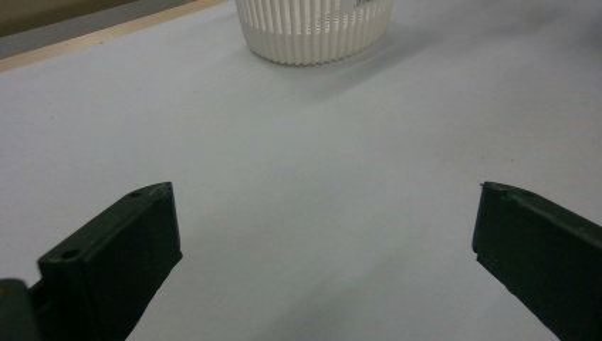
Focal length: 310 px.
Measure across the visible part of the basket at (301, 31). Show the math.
Real size ≈ 13.4 cm
Opposite edges: (243, 32), (384, 32)
Apparent size = 384 − 243 = 141 px
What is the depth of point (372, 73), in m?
0.273
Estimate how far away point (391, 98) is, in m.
0.247
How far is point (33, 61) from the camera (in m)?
0.324
